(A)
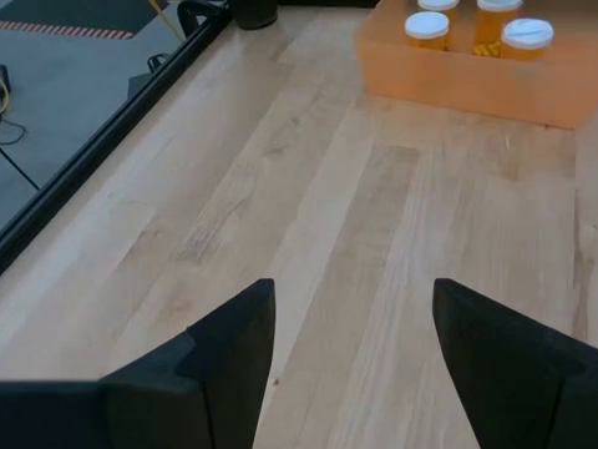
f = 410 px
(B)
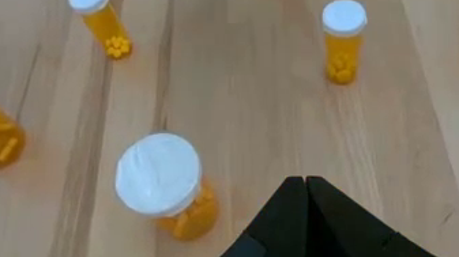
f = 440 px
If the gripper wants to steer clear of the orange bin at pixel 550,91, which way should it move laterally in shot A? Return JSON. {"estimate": "left"}
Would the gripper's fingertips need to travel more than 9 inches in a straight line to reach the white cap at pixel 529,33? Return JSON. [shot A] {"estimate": true}
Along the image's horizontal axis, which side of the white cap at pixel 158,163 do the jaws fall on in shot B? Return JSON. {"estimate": "right"}
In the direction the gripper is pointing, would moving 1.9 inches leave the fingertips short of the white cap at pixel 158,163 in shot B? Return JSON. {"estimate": true}
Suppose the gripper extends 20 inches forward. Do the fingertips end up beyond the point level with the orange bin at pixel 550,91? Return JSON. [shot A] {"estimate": true}
